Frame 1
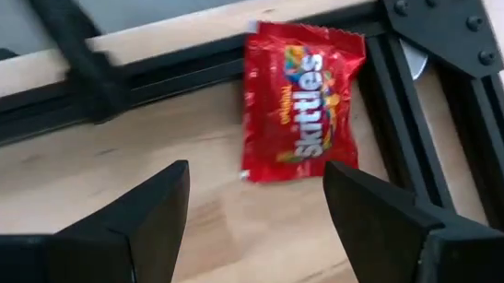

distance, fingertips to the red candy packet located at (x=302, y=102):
0.055m
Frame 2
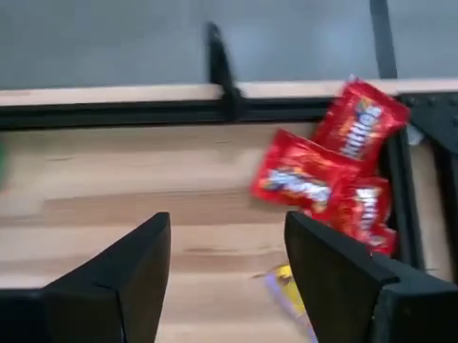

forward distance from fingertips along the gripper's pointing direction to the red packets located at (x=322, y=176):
0.163m
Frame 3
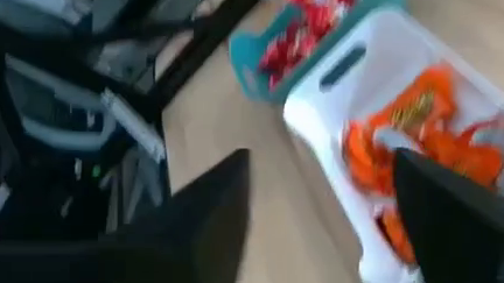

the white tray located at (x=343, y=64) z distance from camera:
0.358m
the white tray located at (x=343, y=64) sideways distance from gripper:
0.037m to the right
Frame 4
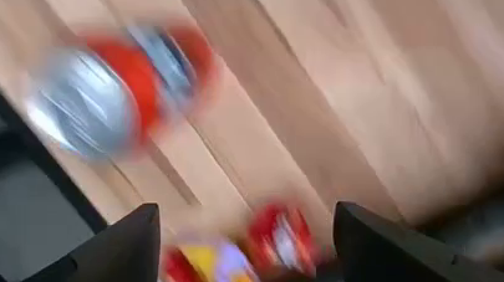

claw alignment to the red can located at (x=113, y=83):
0.056m to the left, then 0.020m up
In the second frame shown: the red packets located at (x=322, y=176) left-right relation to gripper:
right
